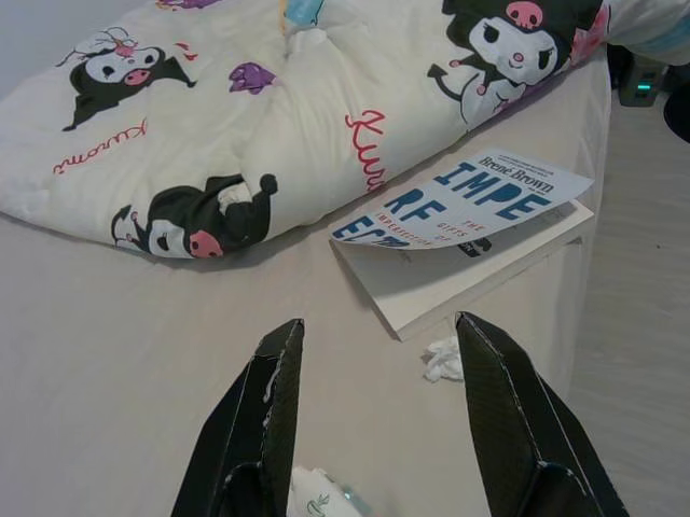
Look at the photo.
* **farthest of the point at (254, 208) and the point at (661, 259):** the point at (661, 259)
* **closer to camera (the crumpled tissue @ (443, 360) vs the point at (499, 400)):** the point at (499, 400)
* **deeper object, the point at (353, 45) vs the point at (321, 122):** the point at (353, 45)
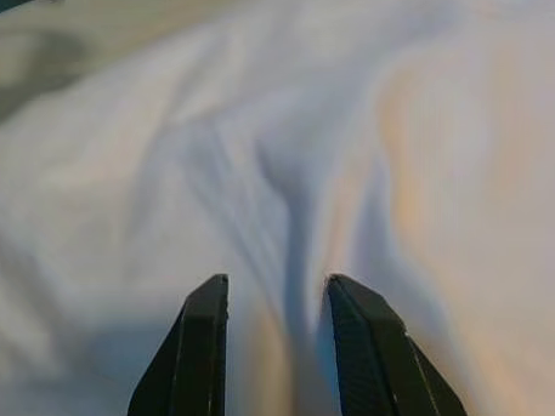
* **farthest of the point at (395, 324) and the plain pillow fabric @ (332, 164):** the plain pillow fabric @ (332, 164)
* **closer to camera (the point at (33, 177) vs the point at (276, 403)):** the point at (276, 403)
* **deeper object, the point at (437, 193) vs the point at (545, 405):** the point at (437, 193)
